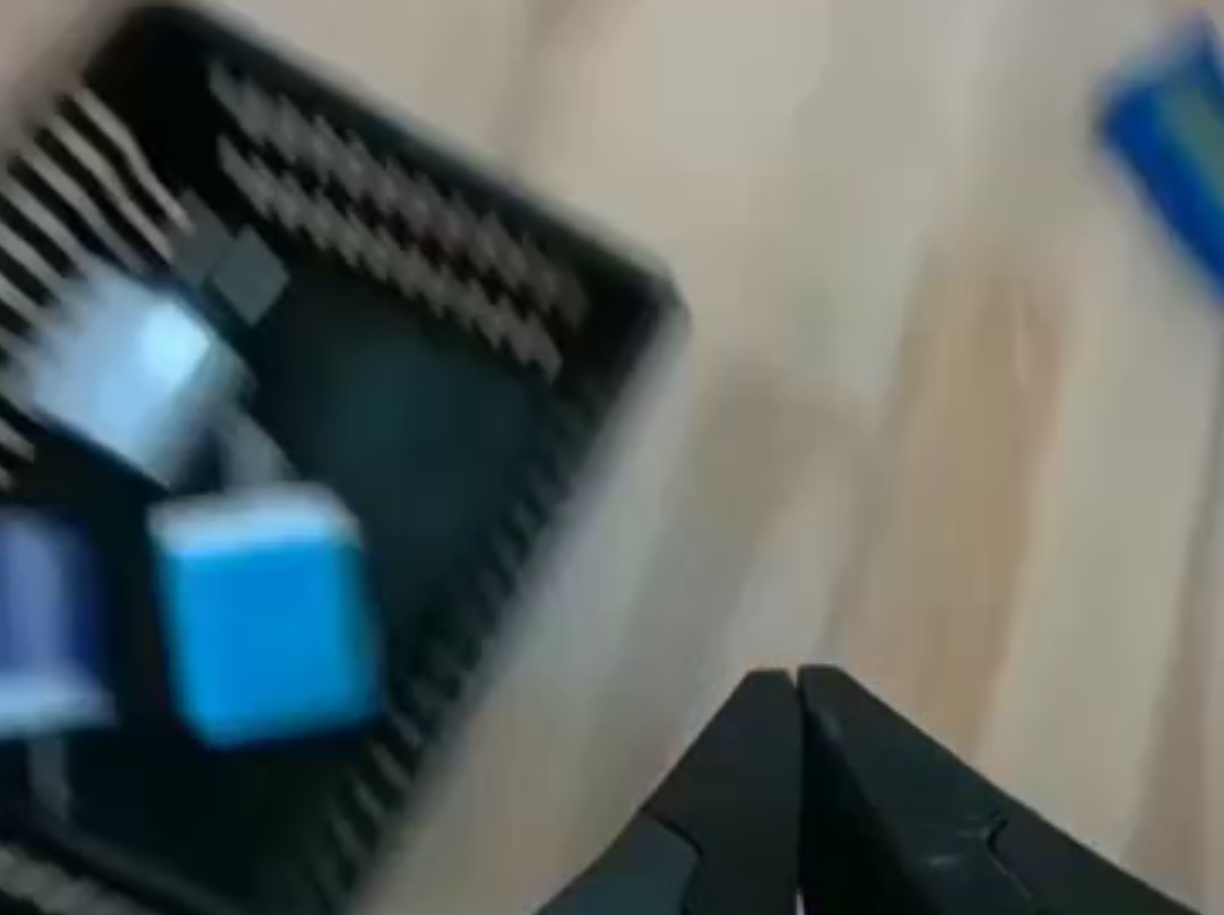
**Question:** The blue charger block at [259, 547] less wide than 0.02 m? (Y/N)
**Answer:** N.

**Question:** Distance between the blue charger block at [259, 547] and the black basket at [449, 350] please
**Answer:** Roughly 0.067 m.

**Question:** Is the black basket nearer to the camera than the blue charger block at [259, 547], or the other way round?
**Answer:** the blue charger block

